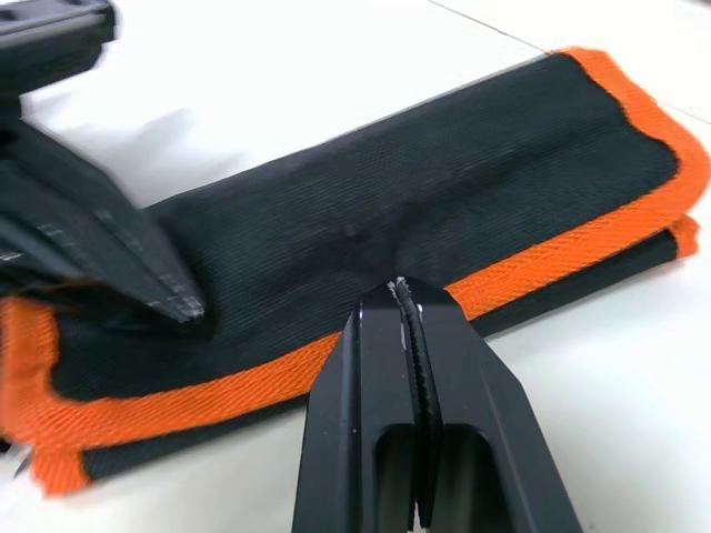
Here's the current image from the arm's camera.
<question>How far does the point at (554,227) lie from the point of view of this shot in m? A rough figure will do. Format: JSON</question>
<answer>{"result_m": 0.11}</answer>
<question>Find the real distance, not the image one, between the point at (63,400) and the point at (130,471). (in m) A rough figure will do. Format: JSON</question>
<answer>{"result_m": 0.02}</answer>
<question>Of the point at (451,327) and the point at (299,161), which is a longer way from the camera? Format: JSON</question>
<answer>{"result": "point at (299,161)"}</answer>
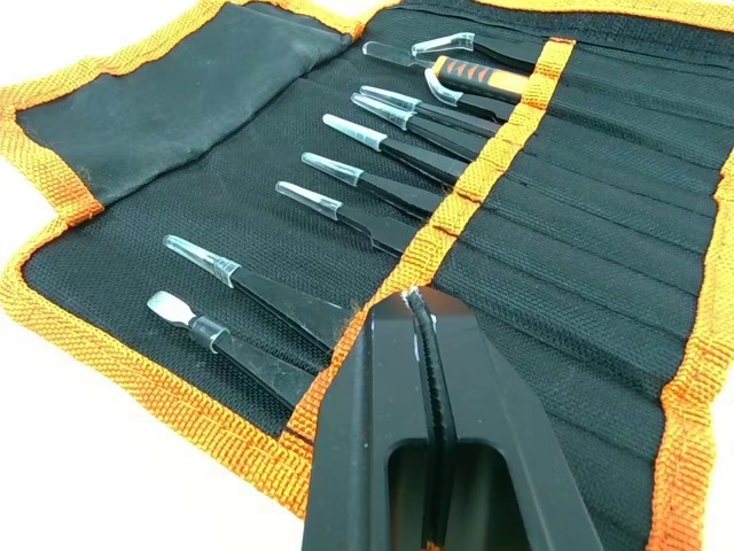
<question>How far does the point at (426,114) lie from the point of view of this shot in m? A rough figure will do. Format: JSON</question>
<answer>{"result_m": 0.15}</answer>
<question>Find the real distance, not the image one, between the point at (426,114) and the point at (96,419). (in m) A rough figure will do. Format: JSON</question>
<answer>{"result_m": 0.13}</answer>
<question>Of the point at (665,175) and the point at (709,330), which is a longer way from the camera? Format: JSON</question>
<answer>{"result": "point at (665,175)"}</answer>
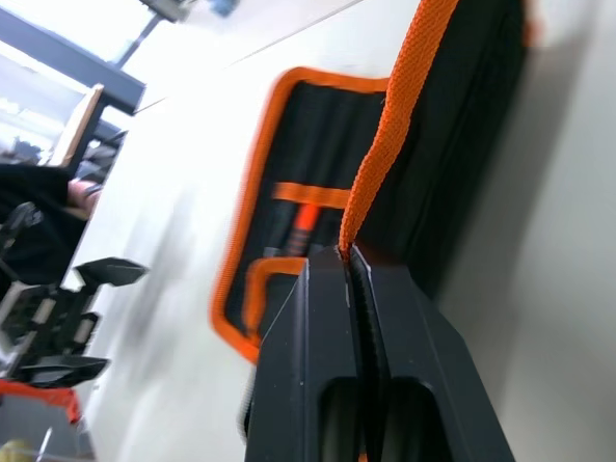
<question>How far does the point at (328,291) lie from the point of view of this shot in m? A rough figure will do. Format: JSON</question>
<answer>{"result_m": 0.07}</answer>
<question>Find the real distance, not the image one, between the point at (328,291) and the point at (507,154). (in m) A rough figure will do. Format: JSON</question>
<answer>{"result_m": 0.11}</answer>
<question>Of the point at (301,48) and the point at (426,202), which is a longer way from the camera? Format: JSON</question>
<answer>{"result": "point at (301,48)"}</answer>
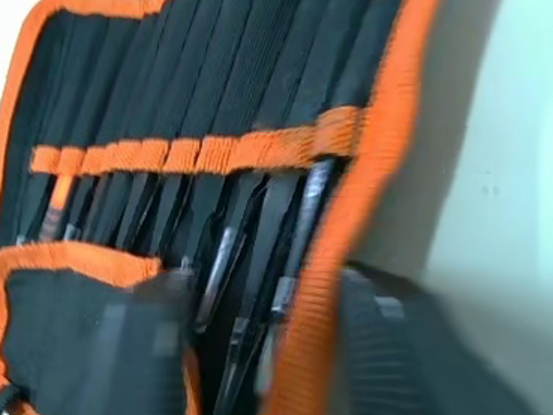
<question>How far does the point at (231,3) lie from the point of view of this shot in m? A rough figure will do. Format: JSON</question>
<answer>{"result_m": 0.17}</answer>
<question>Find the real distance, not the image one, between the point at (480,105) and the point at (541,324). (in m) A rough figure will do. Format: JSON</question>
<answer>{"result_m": 0.04}</answer>
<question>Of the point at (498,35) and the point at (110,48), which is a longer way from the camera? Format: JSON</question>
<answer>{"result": "point at (110,48)"}</answer>
